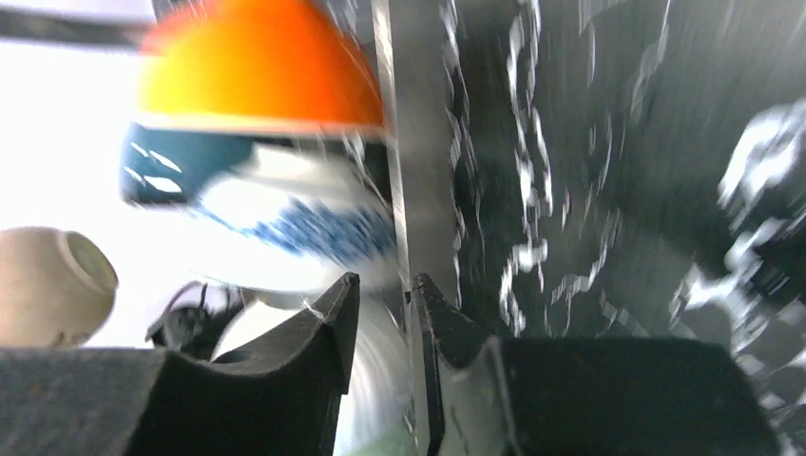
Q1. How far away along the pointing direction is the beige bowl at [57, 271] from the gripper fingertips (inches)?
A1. 3.7 in

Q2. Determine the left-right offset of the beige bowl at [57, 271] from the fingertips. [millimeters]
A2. left: 248 mm

